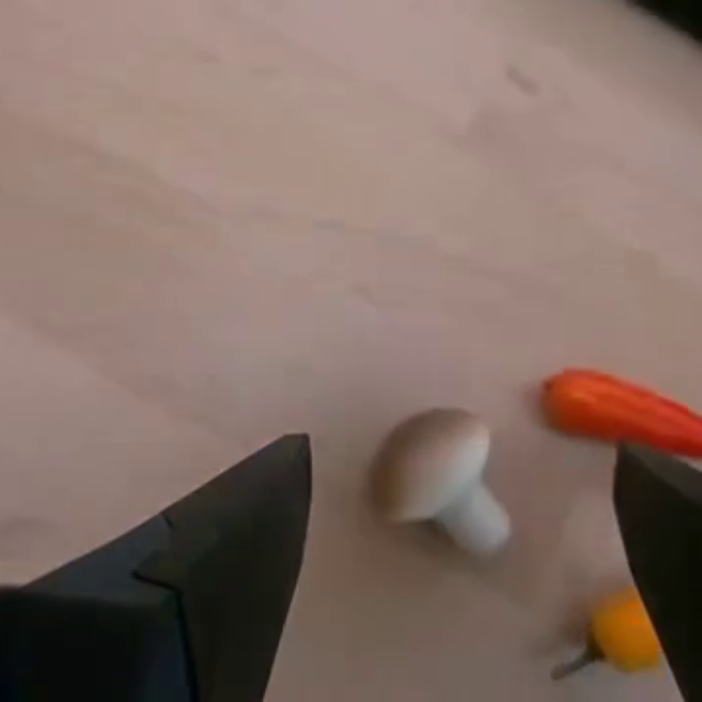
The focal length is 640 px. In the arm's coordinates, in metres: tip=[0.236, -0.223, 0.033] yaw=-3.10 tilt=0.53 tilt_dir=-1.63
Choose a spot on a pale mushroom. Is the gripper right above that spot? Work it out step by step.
Pale mushroom: at (439, 474)
Going straight down, the gripper lands at: (447, 463)
Offset right in the picture: about -0.002 m
Offset up in the picture: about -0.002 m
Picture right, in the arm's axes = (cos(yaw), sin(yaw)) = (cos(-3.10), sin(-3.10)) = (-0.999, -0.042)
Picture up, in the arm's axes = (-sin(yaw), cos(yaw)) = (0.042, -0.999)
Move = offset right * picture right + offset up * picture up = -0.002 * (-0.999, -0.042) + (-0.002) * (0.042, -0.999) = (0.002, 0.002) m
New position = tip + move = (0.236, -0.223) + (0.002, 0.002) = (0.238, -0.221) m
Length of the move = sqrt(0.002^2 + 0.002^2) = 0.003 m
Lined up (within 0.02 m)? 0.003 < 0.02, so yes
